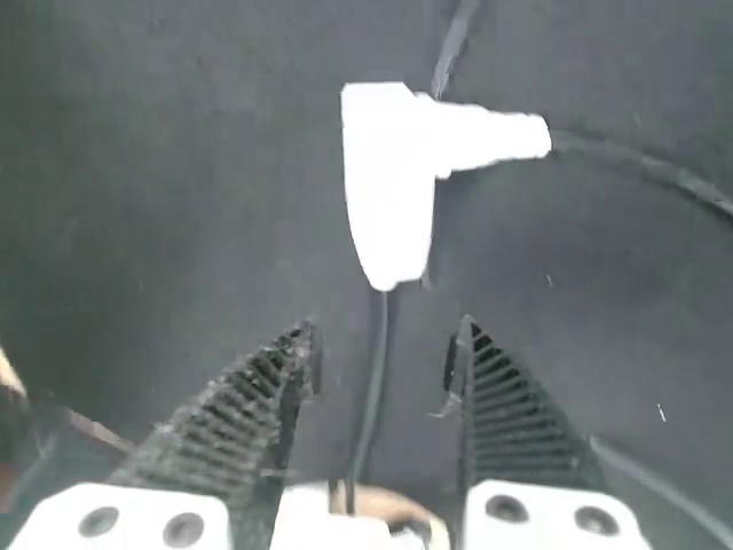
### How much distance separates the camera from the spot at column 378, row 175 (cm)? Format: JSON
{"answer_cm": 17}

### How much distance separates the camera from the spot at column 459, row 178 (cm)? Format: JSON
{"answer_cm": 17}

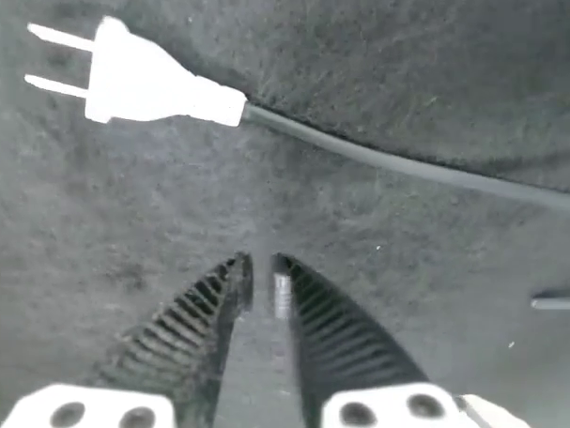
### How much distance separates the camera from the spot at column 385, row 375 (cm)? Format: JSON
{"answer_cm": 9}

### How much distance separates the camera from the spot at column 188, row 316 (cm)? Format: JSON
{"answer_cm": 10}

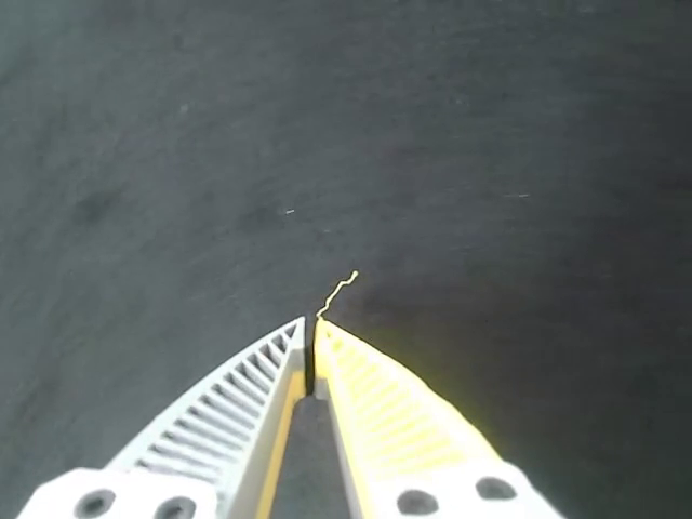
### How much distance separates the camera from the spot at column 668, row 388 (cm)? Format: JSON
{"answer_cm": 13}

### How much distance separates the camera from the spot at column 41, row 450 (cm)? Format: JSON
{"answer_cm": 17}

